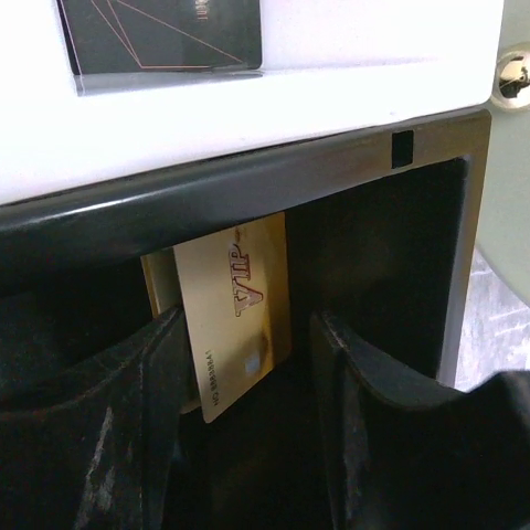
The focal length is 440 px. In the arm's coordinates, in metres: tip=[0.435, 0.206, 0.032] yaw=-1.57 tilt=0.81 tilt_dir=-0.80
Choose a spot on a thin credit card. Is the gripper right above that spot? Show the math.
Thin credit card: at (115, 35)
Spot straight below the gripper: (239, 299)
Error right in the image ≈ -0.033 m
Error up in the image ≈ 0.084 m
Image right, in the arm's axes = (cos(yaw), sin(yaw)) = (cos(-1.57), sin(-1.57)) = (0.001, -1.000)
Image up, in the arm's axes = (-sin(yaw), cos(yaw)) = (1.000, 0.001)
Move = error right × image right + error up × image up = -0.033 × (0.001, -1.000) + 0.084 × (1.000, 0.001) = (0.084, 0.033) m
Goal = tip + move = (0.435, 0.206) + (0.084, 0.033) = (0.519, 0.239) m
Distance to move = √(0.084² + 0.033²) = 0.090 m
Lined up (within 0.02 m)? 0.090 ≥ 0.02, so no
